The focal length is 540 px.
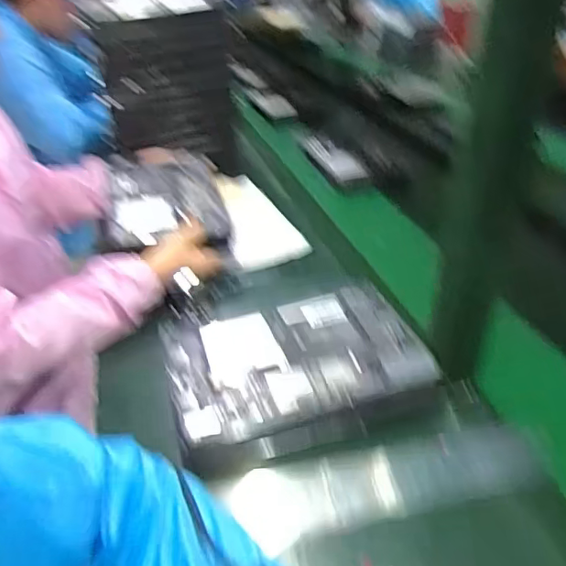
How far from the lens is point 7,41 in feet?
4.530

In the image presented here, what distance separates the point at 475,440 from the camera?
0.501m

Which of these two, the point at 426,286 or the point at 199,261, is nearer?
the point at 199,261

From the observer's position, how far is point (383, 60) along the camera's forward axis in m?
2.431

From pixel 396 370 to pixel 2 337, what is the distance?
0.459 metres

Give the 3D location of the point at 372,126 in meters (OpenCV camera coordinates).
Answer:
(0.243, -0.425, 1.460)

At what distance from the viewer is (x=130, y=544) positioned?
373mm

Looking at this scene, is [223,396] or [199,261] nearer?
[223,396]

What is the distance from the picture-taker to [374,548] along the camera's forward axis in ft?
1.400

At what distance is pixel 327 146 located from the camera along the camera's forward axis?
3.736ft

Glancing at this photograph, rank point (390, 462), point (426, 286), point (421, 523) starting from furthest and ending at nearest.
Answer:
point (426, 286) > point (390, 462) > point (421, 523)

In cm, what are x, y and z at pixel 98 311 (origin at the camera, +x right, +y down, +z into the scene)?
(-23.4, 3.7, 67.9)

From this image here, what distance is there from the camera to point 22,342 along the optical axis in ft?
2.108

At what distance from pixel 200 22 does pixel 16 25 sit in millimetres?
720

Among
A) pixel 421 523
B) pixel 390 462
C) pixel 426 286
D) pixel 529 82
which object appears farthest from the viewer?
pixel 529 82

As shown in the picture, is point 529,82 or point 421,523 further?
point 529,82

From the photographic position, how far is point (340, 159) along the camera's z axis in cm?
110.6

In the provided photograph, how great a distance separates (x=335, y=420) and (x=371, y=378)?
0.055 m

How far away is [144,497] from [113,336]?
0.302m

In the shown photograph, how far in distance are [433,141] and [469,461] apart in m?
1.069

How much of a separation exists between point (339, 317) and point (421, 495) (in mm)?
218

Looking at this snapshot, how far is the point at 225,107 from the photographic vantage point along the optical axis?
1101 mm

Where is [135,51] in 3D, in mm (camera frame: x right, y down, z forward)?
(-286, -447, 1036)
